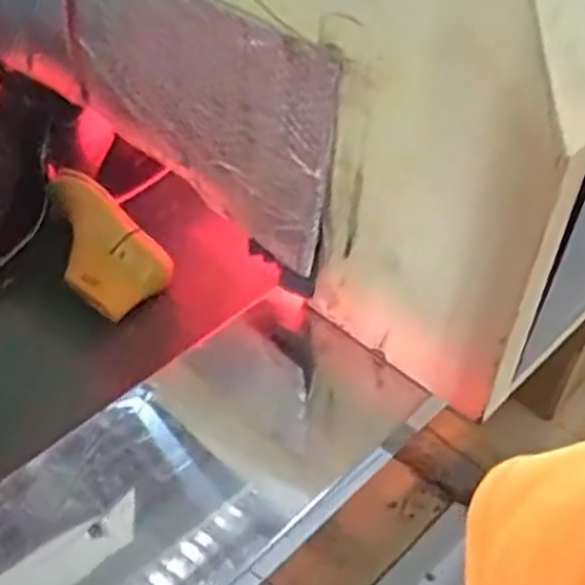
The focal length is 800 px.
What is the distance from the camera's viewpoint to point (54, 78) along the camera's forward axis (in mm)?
1090

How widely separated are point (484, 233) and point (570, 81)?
0.665 feet

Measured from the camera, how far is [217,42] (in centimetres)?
80.2

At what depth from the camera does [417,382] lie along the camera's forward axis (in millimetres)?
863

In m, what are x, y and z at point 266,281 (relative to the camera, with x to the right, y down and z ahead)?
(-0.034, -0.013, 1.031)

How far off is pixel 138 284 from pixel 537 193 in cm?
46.4

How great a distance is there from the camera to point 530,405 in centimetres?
174.7

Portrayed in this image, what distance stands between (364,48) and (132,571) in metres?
1.182

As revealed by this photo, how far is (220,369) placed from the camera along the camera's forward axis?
1175 millimetres

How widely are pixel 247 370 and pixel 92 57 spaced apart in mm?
454

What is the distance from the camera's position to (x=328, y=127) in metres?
0.748

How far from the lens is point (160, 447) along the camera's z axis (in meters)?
1.470

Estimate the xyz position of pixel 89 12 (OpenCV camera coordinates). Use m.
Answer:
(-0.235, -0.325, 0.930)

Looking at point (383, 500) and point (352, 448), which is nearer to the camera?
point (352, 448)

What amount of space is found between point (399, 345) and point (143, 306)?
30.9 centimetres

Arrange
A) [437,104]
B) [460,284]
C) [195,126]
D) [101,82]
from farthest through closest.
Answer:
1. [101,82]
2. [195,126]
3. [460,284]
4. [437,104]

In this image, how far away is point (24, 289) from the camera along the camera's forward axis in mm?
1000

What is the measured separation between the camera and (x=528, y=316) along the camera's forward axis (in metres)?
0.720

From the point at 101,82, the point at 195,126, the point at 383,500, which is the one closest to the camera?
the point at 195,126

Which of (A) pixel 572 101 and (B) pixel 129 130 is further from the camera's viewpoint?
(B) pixel 129 130

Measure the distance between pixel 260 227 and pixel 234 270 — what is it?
0.201 meters

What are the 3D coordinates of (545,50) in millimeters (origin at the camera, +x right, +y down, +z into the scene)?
(167, -159, 532)

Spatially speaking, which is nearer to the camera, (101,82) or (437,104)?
(437,104)
